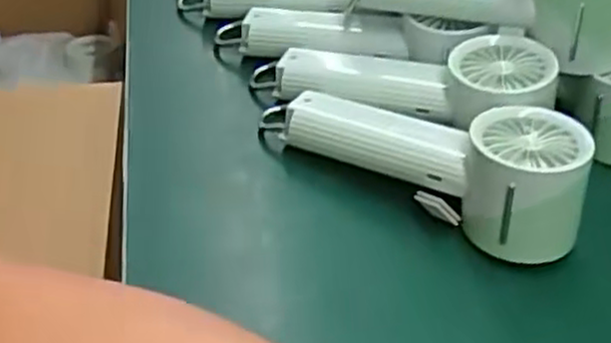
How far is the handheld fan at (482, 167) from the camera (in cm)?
42.4
